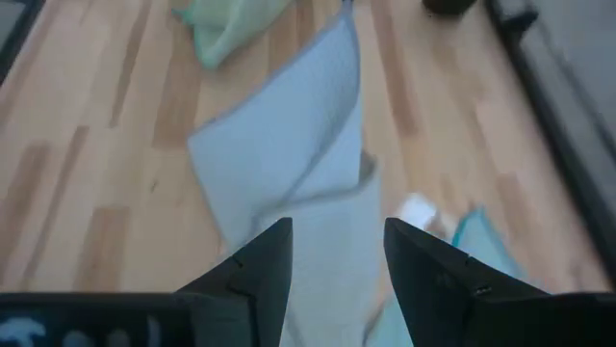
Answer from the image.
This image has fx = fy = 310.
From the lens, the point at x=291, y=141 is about 31 cm away.
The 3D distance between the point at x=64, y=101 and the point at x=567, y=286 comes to 63 cm.
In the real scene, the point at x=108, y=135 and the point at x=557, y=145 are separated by 59 cm, point to point.
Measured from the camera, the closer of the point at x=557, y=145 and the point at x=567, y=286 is the point at x=567, y=286.
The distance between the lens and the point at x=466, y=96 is 47 cm.
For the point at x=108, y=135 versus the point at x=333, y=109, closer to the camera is the point at x=333, y=109.
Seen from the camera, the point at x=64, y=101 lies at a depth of 38 cm.
